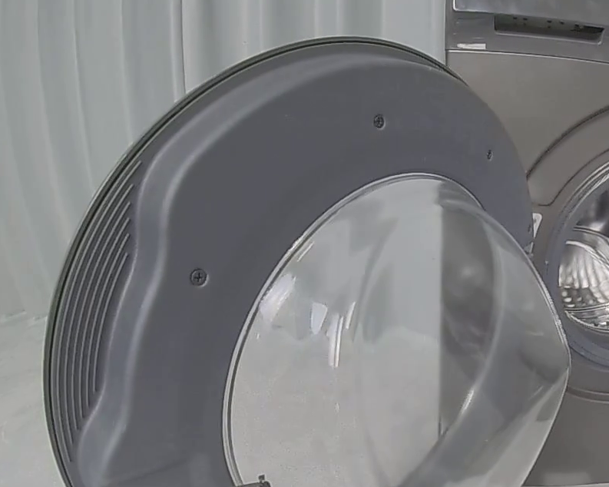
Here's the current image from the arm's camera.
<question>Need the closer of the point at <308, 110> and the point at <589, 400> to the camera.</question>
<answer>point at <308, 110></answer>
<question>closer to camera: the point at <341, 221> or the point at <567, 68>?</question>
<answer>point at <341, 221></answer>
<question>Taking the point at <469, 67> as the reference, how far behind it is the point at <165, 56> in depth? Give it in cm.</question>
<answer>61.1</answer>
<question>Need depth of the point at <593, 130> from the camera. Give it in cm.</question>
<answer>36.1</answer>
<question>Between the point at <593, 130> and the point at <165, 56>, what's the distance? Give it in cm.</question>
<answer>98.1</answer>
